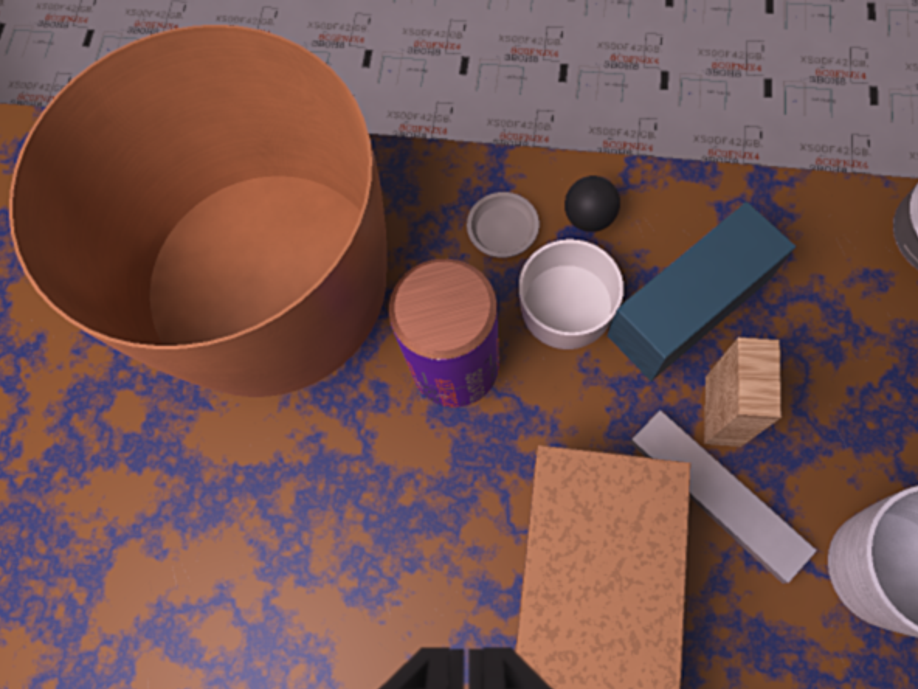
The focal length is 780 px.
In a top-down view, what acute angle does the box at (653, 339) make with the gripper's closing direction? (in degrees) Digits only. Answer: 40
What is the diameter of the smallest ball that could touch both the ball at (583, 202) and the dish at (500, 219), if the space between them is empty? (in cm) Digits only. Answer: 2.2
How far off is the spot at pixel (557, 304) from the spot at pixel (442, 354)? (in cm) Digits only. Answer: 16.1
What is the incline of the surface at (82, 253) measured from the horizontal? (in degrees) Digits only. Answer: 84
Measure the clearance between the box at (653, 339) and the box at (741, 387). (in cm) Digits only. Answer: 2.3
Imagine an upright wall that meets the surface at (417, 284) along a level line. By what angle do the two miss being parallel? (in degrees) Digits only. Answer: 90
